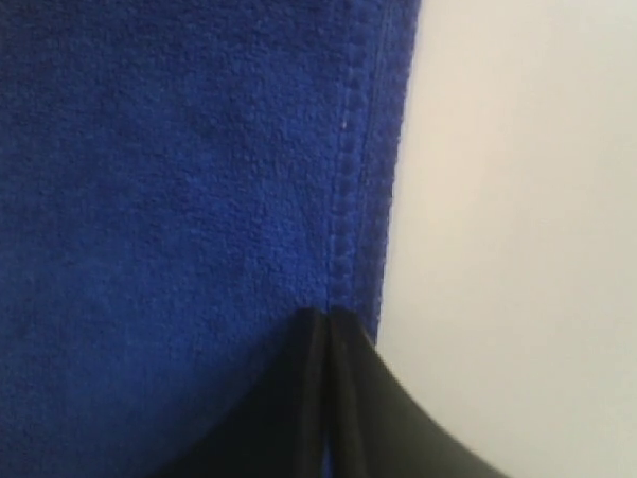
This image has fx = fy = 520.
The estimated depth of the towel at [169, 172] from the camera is 11.2 centimetres.
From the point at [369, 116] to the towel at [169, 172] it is 4.4 centimetres.
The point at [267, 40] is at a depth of 10.8 centimetres.
